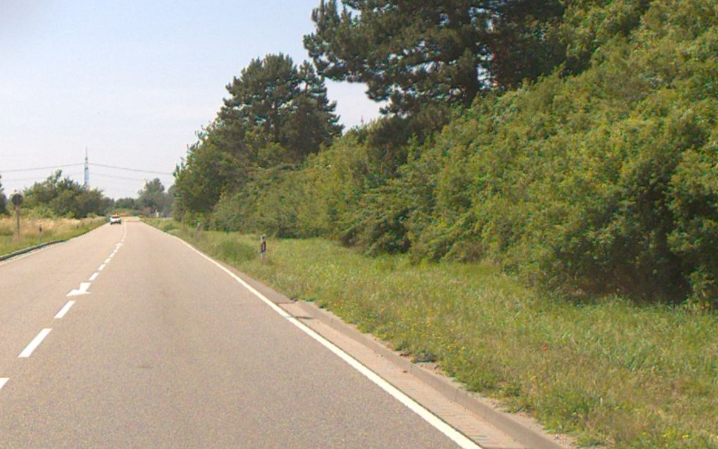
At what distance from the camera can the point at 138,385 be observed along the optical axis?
1226 centimetres

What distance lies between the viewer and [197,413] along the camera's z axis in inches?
415

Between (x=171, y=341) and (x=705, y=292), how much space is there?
269 inches

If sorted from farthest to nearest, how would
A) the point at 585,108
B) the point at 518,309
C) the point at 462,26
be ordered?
1. the point at 462,26
2. the point at 585,108
3. the point at 518,309

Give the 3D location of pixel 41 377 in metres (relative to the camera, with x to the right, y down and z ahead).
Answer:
(-3.10, 1.43, 12.90)

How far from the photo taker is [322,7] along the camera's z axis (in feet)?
140

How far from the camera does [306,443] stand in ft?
30.0

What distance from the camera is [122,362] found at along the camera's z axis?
14276mm

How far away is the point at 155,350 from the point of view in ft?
50.9

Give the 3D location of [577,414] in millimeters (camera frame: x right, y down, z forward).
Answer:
(1488, 1247, 9476)

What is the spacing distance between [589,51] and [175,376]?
3105cm

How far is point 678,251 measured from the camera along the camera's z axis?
2113 cm

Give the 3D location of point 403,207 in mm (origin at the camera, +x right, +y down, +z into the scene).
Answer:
(1282, -465, 39172)

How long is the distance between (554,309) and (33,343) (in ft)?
24.6

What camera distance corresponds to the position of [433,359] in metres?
13.6

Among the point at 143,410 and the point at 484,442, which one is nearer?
the point at 484,442

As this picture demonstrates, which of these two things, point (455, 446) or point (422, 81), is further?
point (422, 81)

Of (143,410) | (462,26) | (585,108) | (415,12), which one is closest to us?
(143,410)

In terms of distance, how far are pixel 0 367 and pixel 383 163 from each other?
3005 centimetres

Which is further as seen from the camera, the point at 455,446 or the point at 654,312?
the point at 654,312

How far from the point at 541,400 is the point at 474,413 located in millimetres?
853

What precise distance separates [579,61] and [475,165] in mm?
8904

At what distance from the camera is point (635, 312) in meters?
17.4
